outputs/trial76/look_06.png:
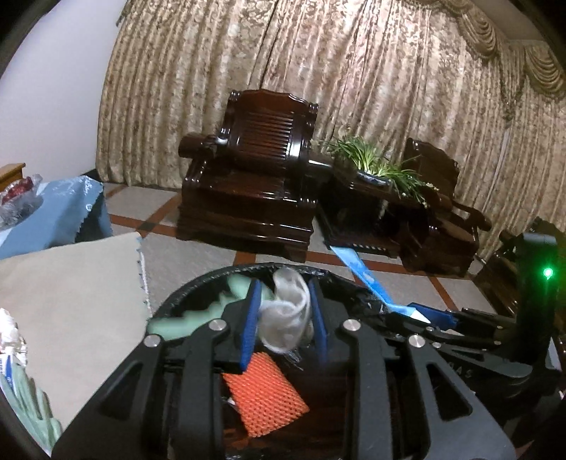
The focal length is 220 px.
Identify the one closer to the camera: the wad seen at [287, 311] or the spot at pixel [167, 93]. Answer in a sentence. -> The wad seen at [287, 311] is the nearer one.
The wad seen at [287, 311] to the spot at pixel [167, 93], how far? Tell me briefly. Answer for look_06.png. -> 2.19 meters
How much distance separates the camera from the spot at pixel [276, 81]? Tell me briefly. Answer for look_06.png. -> Depth: 1.46 meters.
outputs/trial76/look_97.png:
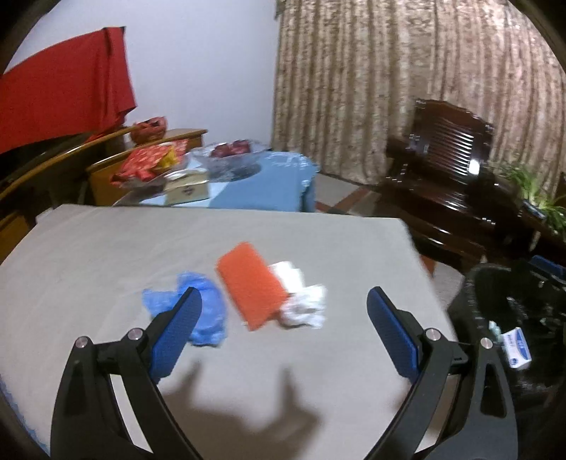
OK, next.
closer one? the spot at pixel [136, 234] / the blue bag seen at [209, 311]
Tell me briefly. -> The blue bag seen at [209, 311].
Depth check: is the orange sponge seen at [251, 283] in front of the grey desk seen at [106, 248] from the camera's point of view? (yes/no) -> Yes.
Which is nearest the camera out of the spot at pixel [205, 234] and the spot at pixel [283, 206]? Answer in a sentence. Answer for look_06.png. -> The spot at pixel [283, 206] sits closer.
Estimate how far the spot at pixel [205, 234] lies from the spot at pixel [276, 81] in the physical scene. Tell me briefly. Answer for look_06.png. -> Around 1.32 meters.
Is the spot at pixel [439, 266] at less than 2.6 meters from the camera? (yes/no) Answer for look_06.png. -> Yes.
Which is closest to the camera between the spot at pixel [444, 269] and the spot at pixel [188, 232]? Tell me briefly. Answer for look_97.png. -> The spot at pixel [188, 232].
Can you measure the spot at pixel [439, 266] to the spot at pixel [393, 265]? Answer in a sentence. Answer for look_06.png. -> The distance is about 0.45 meters.
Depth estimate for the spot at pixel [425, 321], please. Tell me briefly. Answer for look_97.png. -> Maybe 0.25 meters.
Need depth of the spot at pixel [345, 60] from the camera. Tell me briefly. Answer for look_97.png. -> 1.56 meters or so.
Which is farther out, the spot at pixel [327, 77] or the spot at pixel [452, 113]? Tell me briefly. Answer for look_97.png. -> Probably the spot at pixel [327, 77].
